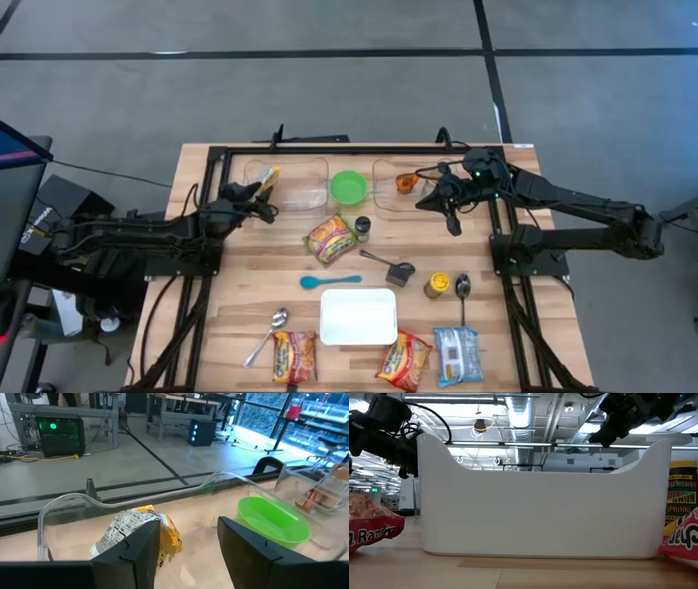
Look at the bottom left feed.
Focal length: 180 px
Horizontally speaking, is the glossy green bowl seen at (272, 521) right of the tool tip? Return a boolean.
true
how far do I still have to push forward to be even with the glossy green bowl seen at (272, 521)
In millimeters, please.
217
